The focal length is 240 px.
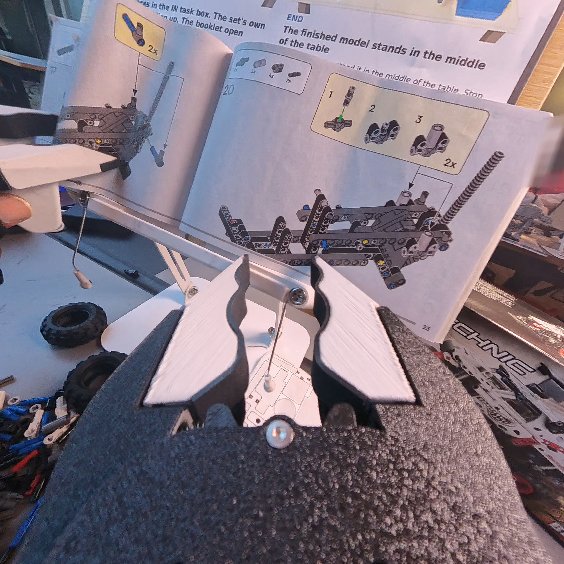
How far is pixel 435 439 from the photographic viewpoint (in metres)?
0.055

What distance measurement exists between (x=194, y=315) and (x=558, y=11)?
21.9cm

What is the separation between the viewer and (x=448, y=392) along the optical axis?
6.4 centimetres

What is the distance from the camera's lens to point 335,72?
0.136 meters

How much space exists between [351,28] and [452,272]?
0.497 ft

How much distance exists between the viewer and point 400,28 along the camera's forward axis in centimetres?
13.0

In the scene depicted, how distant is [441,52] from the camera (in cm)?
12.6

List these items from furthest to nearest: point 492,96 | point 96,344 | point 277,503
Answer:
point 96,344 → point 492,96 → point 277,503

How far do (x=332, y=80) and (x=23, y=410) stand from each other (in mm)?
344

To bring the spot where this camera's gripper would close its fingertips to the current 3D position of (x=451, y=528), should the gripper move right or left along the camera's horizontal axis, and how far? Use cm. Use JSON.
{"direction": "right", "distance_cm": 2.8}

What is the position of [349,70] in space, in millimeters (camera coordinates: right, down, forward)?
(38, -120, 134)

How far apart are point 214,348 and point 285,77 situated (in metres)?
0.162

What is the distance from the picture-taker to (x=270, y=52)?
0.478 feet

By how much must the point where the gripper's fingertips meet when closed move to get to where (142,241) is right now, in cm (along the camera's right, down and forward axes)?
(-26.3, -6.1, 29.5)

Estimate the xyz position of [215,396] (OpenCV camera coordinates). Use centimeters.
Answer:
(-1.8, 3.2, 6.6)

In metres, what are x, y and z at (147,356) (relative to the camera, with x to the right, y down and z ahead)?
(-0.042, 0.023, 0.074)

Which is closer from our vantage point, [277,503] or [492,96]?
[277,503]

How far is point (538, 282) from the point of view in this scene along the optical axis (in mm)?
1369

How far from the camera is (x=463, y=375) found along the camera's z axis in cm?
24.3

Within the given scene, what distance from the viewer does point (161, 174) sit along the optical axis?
0.169m

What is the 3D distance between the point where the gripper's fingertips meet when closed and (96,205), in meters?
0.154

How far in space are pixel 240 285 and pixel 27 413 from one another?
25.0cm

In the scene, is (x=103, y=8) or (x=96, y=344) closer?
(x=103, y=8)

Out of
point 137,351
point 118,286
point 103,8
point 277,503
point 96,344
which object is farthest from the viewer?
point 118,286

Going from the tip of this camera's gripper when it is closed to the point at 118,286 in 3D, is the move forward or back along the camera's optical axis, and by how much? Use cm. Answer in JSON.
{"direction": "forward", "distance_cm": 19.4}

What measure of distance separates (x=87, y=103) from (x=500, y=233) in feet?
0.886

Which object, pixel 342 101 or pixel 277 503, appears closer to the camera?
pixel 277 503
